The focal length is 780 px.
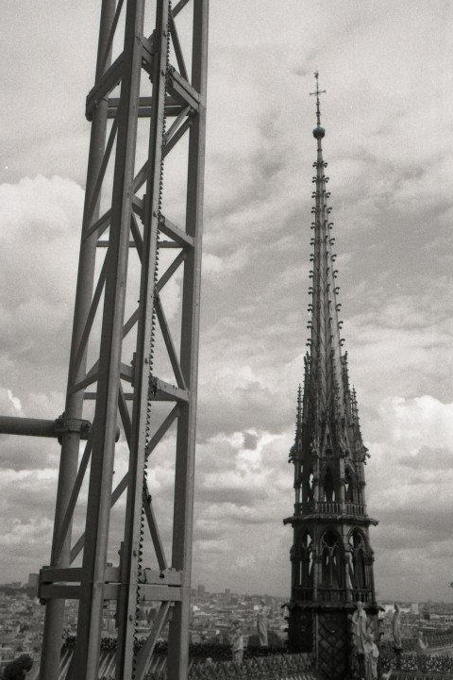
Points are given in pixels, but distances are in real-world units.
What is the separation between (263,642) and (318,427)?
1090 centimetres

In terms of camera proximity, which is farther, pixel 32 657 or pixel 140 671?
pixel 32 657

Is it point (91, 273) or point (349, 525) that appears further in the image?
point (349, 525)

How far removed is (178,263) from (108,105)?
95.6 inches

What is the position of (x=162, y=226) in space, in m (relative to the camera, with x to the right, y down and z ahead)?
(-0.78, -1.39, 9.51)

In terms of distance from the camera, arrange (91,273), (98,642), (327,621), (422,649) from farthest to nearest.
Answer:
(422,649), (327,621), (91,273), (98,642)

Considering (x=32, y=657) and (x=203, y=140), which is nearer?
(x=203, y=140)

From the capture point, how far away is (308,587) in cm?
3663

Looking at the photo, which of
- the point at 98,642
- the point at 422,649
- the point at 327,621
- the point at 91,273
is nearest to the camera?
the point at 98,642

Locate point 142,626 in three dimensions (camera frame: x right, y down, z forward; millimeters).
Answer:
(-883, 2998, 8132)

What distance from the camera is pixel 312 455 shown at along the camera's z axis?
130ft

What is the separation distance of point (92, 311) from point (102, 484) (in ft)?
7.48

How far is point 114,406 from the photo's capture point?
815cm

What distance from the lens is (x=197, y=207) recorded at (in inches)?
403

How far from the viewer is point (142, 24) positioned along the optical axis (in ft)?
30.6

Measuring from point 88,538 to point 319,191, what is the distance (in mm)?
42563

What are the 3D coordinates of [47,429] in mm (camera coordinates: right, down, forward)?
(-2118, 1061, 9186)

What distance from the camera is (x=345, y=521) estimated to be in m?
37.6

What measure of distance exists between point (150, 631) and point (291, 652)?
2877 cm

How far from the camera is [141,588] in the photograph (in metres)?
8.29

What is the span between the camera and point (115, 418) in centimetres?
815

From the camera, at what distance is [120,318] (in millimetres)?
8383

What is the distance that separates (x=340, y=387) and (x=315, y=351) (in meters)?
2.50
